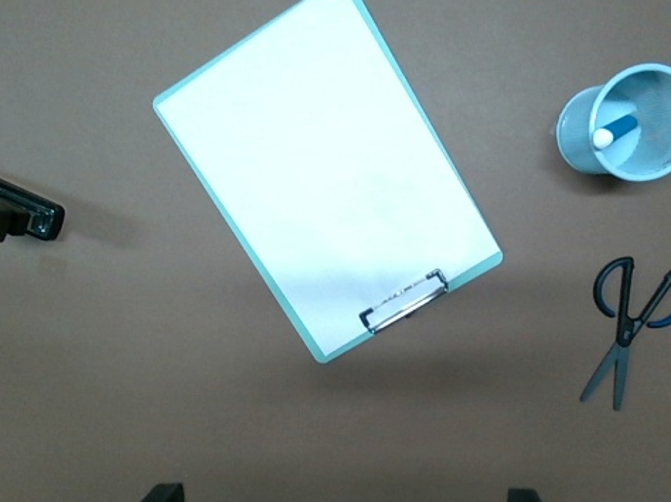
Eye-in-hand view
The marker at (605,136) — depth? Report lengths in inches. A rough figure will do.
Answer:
The camera is 16 in from the marker at (605,136).
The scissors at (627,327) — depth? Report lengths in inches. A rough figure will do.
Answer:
The camera is 22 in from the scissors at (627,327).
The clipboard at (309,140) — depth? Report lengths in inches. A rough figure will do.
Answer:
The camera is 21 in from the clipboard at (309,140).
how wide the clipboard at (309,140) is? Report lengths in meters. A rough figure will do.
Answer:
I'd say 0.22 m.
